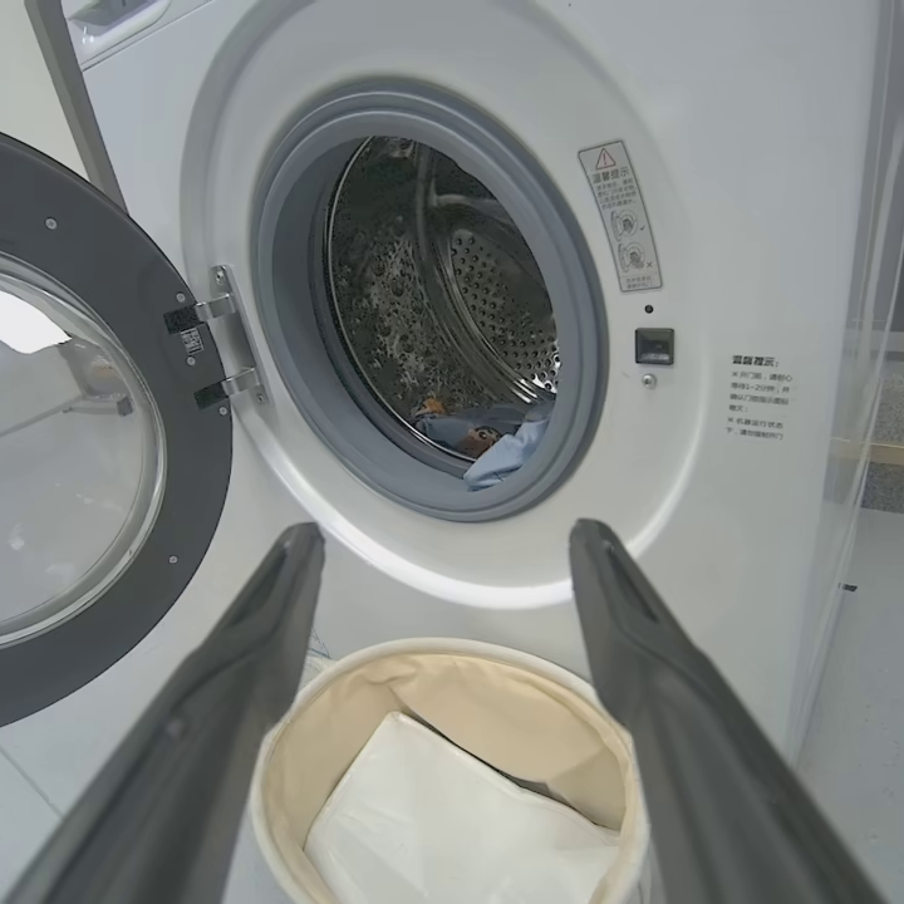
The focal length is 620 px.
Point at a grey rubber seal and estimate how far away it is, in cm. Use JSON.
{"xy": [381, 108], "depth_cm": 40.8}
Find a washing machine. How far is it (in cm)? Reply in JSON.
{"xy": [481, 242], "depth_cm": 80.3}
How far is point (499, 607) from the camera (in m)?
0.551
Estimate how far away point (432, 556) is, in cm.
60.7
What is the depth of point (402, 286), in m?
0.828
